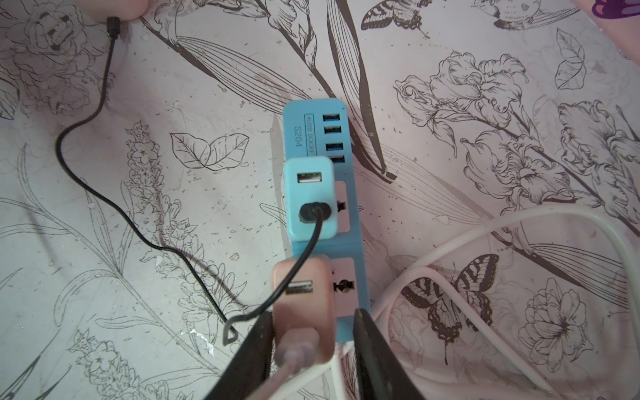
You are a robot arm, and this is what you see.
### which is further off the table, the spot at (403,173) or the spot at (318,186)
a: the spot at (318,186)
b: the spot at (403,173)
a

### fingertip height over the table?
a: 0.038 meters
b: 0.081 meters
b

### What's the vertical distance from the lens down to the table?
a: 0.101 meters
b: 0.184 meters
b

